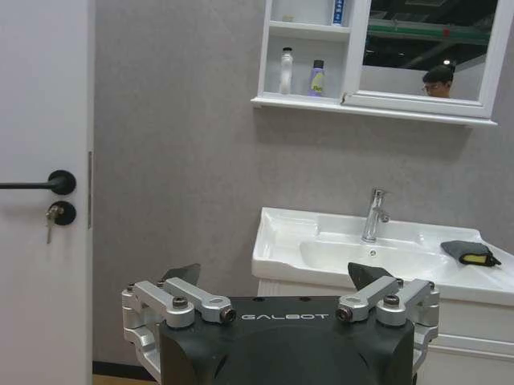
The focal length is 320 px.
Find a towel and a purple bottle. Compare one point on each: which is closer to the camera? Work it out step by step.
Towel: at (470, 253), depth ≈ 86.5 cm
Purple bottle: at (316, 82), depth ≈ 97.4 cm
Compare the depths: 86.5 < 97.4
Closer: towel
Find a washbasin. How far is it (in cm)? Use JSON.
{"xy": [331, 236], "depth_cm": 107.2}
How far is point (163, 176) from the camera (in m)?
1.166
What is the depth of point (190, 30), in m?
1.067
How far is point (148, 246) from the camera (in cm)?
121.8
